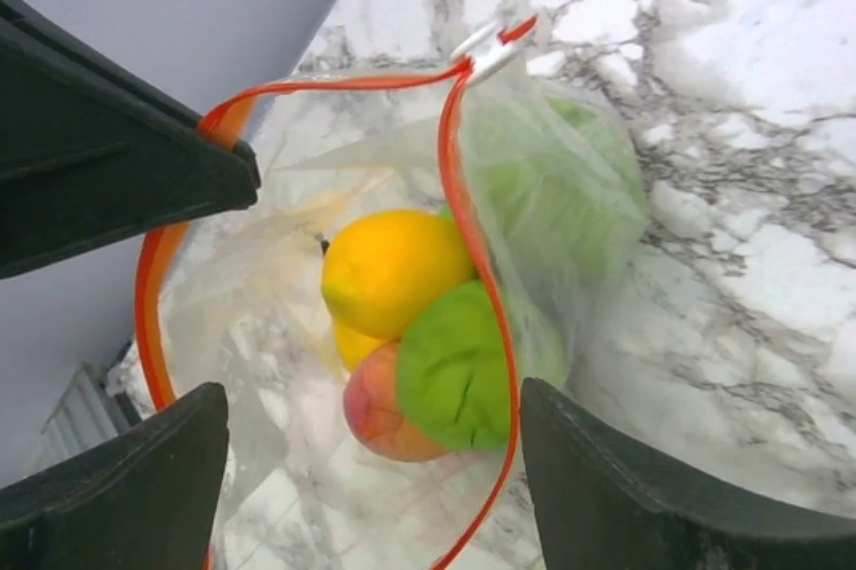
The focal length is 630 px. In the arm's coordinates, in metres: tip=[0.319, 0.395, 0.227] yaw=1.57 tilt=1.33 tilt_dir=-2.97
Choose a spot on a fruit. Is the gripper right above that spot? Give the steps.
Fruit: pixel (381, 427)
Spot straight below the gripper: (640, 486)
Error right in the picture ≈ -0.069 m
Error up in the picture ≈ 0.018 m
Picture right, in the arm's axes = (cos(yaw), sin(yaw)) = (cos(1.57), sin(1.57)) = (0.001, 1.000)
Picture up, in the arm's axes = (-sin(yaw), cos(yaw)) = (-1.000, 0.001)
Move = error right × picture right + error up × picture up = -0.069 × (0.001, 1.000) + 0.018 × (-1.000, 0.001) = (-0.018, -0.069) m
Goal = tip + move = (0.319, 0.395) + (-0.018, -0.069) = (0.301, 0.326) m
Length of the move = √((-0.018)² + (-0.069)²) = 0.071 m
Lined up (within 0.02 m)? 0.071 ≥ 0.02, so no
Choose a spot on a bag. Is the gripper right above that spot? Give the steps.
Bag: pixel (331, 532)
Spot straight below the gripper: (640, 486)
Error right in the picture ≈ -0.200 m
Error up in the picture ≈ -0.011 m
Picture right, in the arm's axes = (cos(yaw), sin(yaw)) = (cos(1.57), sin(1.57)) = (0.001, 1.000)
Picture up, in the arm's axes = (-sin(yaw), cos(yaw)) = (-1.000, 0.001)
Move = error right × picture right + error up × picture up = -0.200 × (0.001, 1.000) + (-0.011) × (-1.000, 0.001) = (0.011, -0.200) m
Goal = tip + move = (0.319, 0.395) + (0.011, -0.200) = (0.330, 0.195) m
Length of the move = √(0.011² + (-0.200)²) = 0.200 m
Lined up (within 0.02 m)? 0.200 ≥ 0.02, so no
